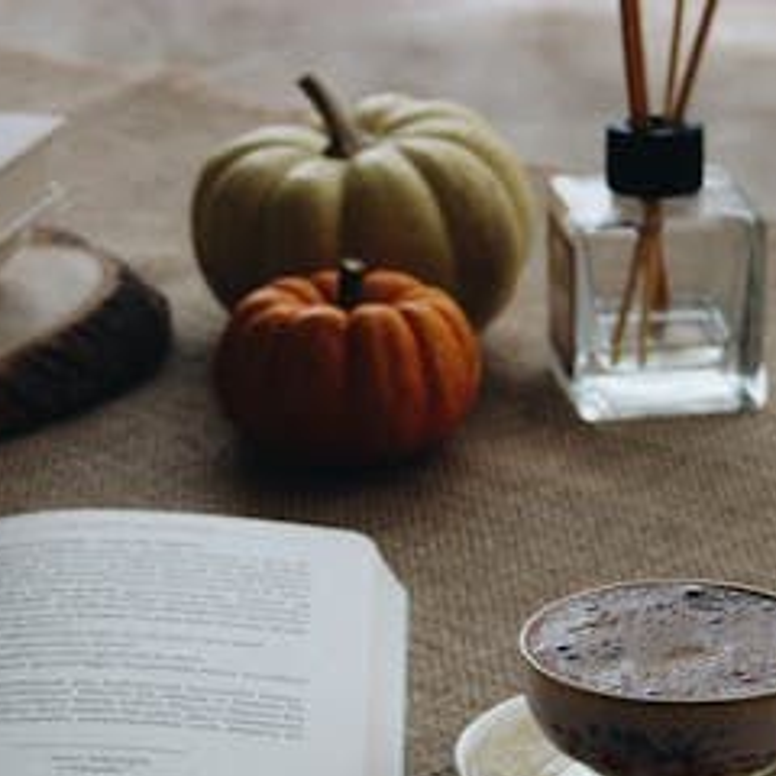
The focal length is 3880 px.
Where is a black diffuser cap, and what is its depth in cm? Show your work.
Position in the image: (654, 160)
Endpoints: (609, 160), (700, 160)
Span in pixels = 700 - 609 = 91 px
Real span ~ 2.8 cm
Distance from the camera = focal length * real span / span in pixels = 3880 * 2.8 / 91 = 119.4 cm
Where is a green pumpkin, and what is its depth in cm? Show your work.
Position in the image: (366, 202)
Endpoints: (192, 198), (531, 202)
Span in pixels = sqrt((531 - 192)**2 + (202 - 198)**2) = 339 px
Real span ~ 11.1 cm
Distance from the camera = focal length * real span / span in pixels = 3880 * 11.1 / 339 = 127.0 cm
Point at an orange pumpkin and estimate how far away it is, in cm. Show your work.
Position in the image: (347, 366)
Endpoints: (215, 370), (476, 360)
Span in pixels = sqrt((476 - 215)**2 + (370 - 360)**2) = 261 px
Real span ~ 8.1 cm
Distance from the camera = focal length * real span / span in pixels = 3880 * 8.1 / 261 = 120.4 cm
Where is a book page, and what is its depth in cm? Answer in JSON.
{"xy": [111, 700], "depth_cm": 96.7}
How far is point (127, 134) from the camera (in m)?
1.583
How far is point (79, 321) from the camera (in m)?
1.260
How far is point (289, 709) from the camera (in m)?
0.974
